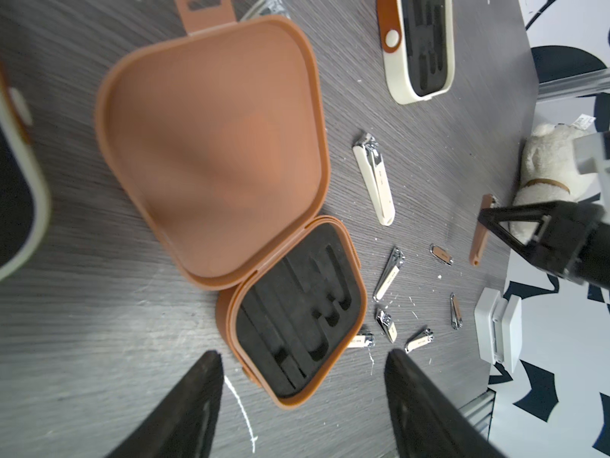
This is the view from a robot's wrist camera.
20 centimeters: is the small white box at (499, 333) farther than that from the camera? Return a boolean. true
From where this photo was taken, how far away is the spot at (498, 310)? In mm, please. 478 millimeters
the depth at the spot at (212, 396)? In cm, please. 8.8 centimeters
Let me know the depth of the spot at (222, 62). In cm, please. 11.1 centimeters
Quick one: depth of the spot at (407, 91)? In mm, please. 235 millimeters
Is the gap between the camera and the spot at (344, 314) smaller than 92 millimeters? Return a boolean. false
